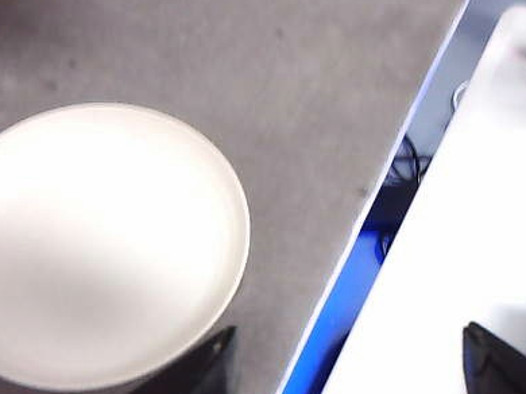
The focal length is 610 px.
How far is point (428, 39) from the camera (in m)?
0.534
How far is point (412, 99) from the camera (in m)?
0.507
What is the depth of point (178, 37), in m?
0.501
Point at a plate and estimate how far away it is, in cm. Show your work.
Location: (88, 243)
Edges: (86, 104), (86, 389)
Apparent size = 389 - 104 = 285 px
True size ~ 19.9 cm
Distance from the camera = focal length * true size / apparent size = 610 * 19.9 / 285 = 42.6 cm
